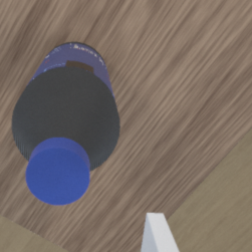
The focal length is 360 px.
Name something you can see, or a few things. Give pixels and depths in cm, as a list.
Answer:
- bottle (63,117): 18.6 cm

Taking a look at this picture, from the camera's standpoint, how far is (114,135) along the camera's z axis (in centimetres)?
22.1

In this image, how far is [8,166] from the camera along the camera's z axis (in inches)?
15.49

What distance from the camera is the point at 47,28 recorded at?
1.148ft

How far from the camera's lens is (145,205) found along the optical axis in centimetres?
42.8

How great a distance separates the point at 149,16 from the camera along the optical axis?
0.357m

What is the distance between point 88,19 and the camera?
0.352 meters

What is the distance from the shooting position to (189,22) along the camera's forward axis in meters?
0.364

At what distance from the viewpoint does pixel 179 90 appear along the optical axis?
38.5cm
